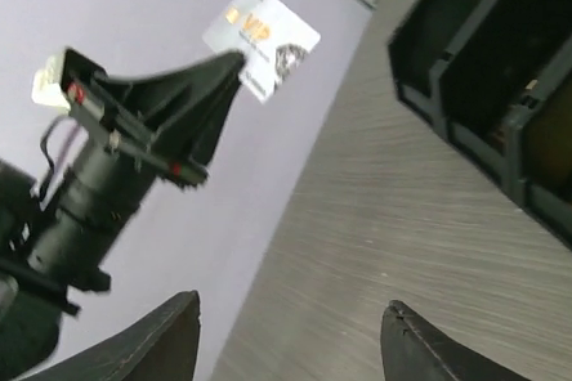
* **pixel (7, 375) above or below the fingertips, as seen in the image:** below
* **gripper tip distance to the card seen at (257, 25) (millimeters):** 245
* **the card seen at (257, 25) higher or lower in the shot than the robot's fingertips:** higher
